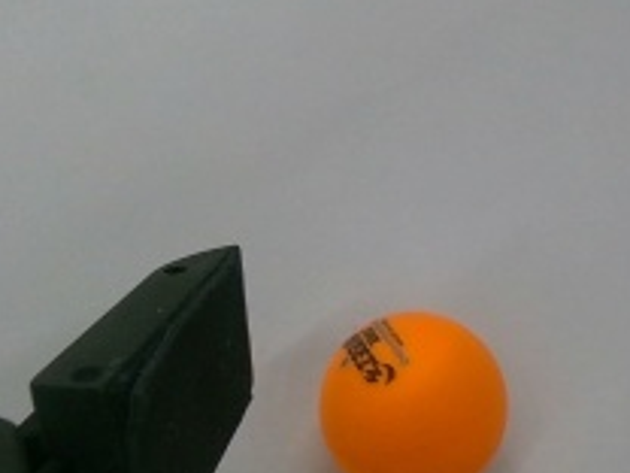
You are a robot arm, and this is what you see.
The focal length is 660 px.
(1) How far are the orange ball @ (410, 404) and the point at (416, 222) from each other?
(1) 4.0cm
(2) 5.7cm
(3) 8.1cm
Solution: 3
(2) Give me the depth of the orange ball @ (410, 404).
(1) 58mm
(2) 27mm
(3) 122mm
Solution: 3
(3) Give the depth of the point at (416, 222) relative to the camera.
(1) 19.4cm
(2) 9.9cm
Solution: 1
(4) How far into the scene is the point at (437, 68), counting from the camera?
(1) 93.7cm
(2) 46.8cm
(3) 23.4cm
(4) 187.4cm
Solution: 3
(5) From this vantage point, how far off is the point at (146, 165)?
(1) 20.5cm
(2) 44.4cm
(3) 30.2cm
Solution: 1
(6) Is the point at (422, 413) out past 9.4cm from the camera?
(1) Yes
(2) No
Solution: 1
